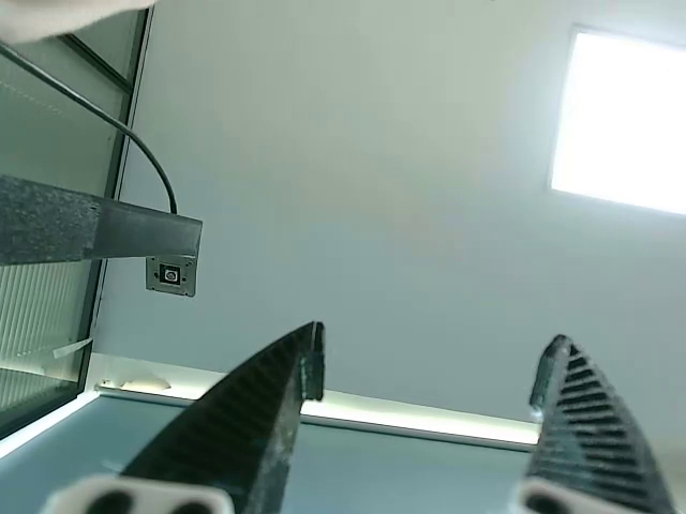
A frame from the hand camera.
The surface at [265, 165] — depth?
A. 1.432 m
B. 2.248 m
B.
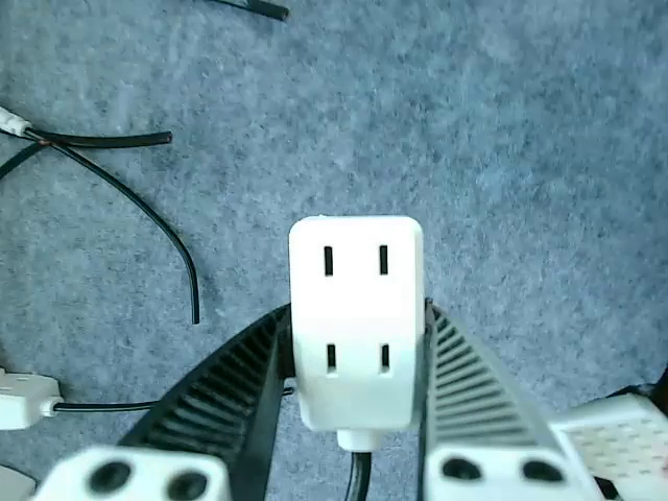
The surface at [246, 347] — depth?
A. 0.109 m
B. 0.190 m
A.
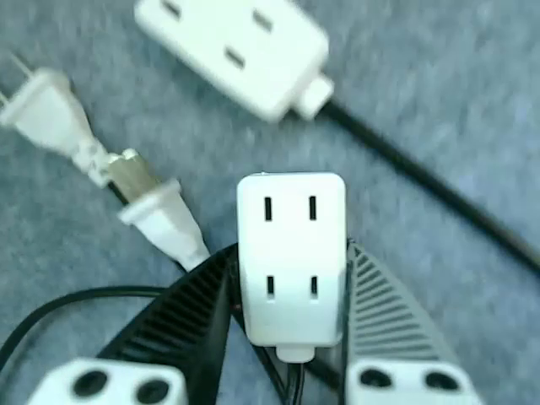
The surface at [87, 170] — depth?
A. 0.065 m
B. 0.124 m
B.
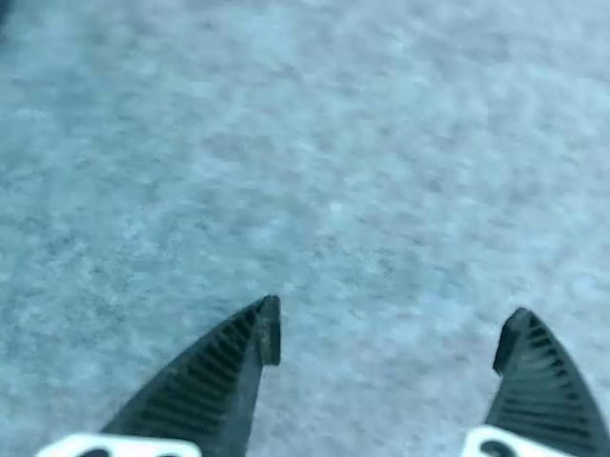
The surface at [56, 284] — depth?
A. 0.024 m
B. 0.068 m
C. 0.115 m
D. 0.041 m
C.
